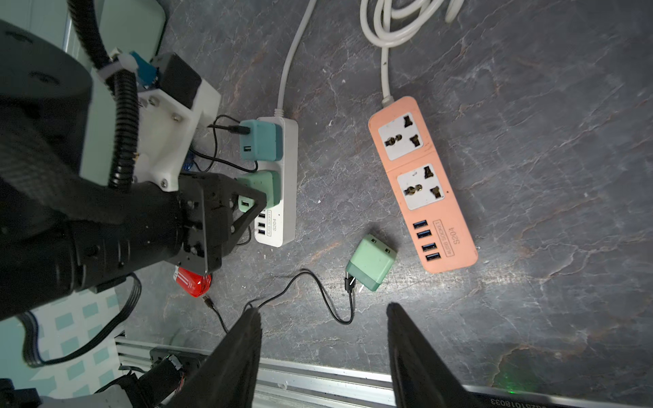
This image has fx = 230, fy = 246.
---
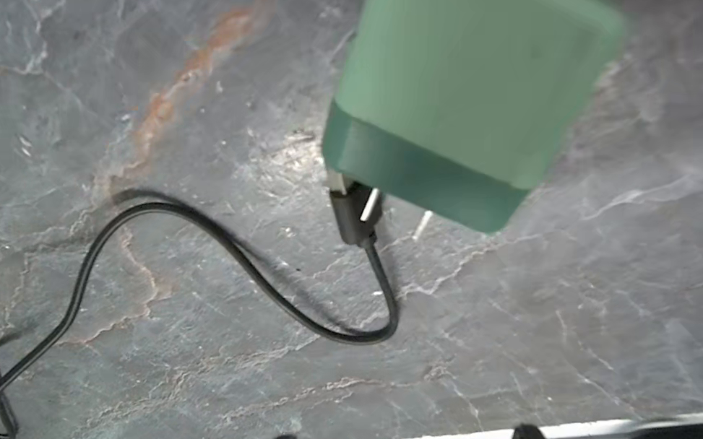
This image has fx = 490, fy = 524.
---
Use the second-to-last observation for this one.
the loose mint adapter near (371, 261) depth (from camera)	256 mm
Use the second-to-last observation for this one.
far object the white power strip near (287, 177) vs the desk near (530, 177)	The white power strip
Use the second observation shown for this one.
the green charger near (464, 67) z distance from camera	78 mm
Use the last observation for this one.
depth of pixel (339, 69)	112 mm
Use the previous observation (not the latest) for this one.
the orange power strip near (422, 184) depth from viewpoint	220 mm
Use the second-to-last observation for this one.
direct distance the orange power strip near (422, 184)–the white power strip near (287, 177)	163 mm
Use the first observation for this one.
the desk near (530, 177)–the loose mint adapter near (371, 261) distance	165 mm
